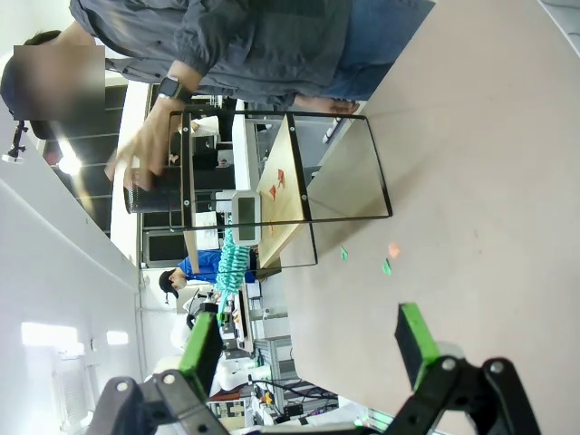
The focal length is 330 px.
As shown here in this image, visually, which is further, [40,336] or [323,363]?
[40,336]

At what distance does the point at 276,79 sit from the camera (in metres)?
0.639

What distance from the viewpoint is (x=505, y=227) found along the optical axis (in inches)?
12.22

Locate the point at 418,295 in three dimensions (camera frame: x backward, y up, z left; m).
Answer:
(-0.476, -0.113, -0.200)

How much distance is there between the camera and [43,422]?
1.653m

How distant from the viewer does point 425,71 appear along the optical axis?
415 millimetres

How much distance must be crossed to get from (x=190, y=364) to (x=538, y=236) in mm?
334

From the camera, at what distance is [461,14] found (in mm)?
319

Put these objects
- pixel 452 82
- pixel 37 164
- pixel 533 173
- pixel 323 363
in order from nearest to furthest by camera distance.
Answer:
pixel 533 173, pixel 452 82, pixel 323 363, pixel 37 164

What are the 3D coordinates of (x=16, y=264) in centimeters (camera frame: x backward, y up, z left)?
(-187.0, -31.5, 213.6)

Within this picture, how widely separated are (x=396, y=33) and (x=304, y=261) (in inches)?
27.34

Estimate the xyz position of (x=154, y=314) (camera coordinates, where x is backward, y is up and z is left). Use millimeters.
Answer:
(-4619, -1403, 2116)

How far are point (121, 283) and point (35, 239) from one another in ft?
7.878

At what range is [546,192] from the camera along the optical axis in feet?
0.827

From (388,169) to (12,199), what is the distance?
2717 millimetres

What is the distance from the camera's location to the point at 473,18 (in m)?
0.303

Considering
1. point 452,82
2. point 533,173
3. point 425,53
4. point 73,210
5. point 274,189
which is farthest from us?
point 73,210

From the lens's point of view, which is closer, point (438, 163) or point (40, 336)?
point (438, 163)

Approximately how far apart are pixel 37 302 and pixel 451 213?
2986 millimetres

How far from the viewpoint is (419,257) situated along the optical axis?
0.471 m

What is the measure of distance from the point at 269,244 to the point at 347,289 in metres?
0.206

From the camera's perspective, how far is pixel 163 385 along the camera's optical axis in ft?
0.294

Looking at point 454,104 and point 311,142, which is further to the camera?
point 311,142
